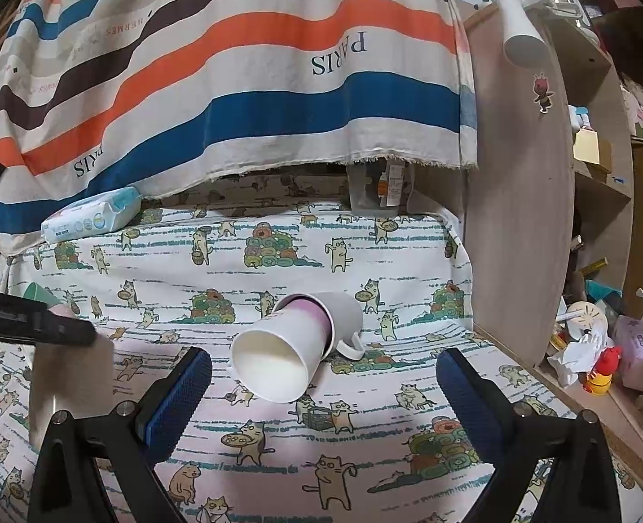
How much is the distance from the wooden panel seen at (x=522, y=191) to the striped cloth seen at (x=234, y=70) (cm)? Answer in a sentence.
The actual distance between the wooden panel seen at (x=522, y=191) and the striped cloth seen at (x=234, y=70) is close to 40 cm.
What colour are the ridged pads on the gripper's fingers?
Dark blue
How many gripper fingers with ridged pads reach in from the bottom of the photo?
Two
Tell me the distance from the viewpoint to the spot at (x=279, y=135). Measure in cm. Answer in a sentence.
Seen from the camera, the spot at (x=279, y=135) lies at a depth of 34 cm.
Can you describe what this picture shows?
A black gripper reaches towards white cups lying on a cloth printed with cartoon cats, with a striped cloth hanging behind and cluttered shelves on the right.
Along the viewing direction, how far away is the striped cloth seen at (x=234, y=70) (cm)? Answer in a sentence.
From the viewpoint of this photo, the striped cloth seen at (x=234, y=70) is 29 cm away.
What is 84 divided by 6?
14
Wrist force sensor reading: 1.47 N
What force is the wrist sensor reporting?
The wrist sensor is reporting 1.47 N.
